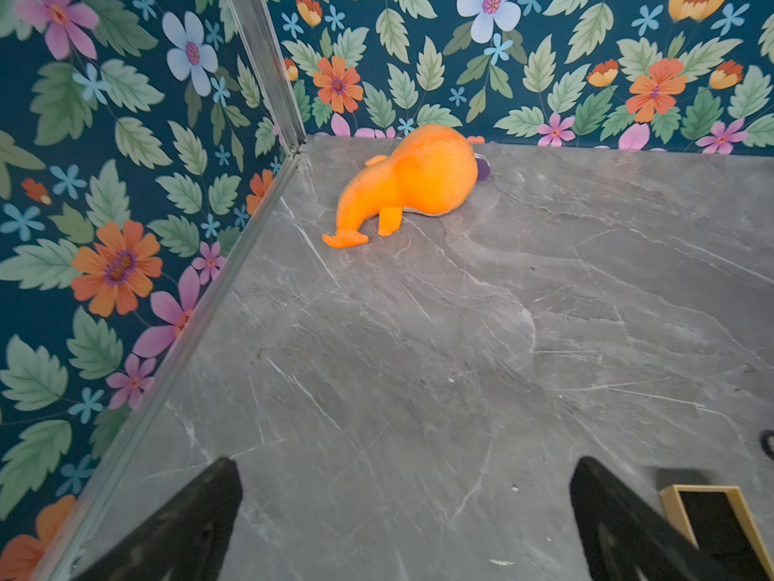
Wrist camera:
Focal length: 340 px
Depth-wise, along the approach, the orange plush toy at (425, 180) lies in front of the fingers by 37.6 cm.
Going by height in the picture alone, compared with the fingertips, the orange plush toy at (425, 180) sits higher.
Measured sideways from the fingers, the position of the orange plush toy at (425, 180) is 1.8 cm right.
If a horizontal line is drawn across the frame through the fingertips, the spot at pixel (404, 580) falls below it.
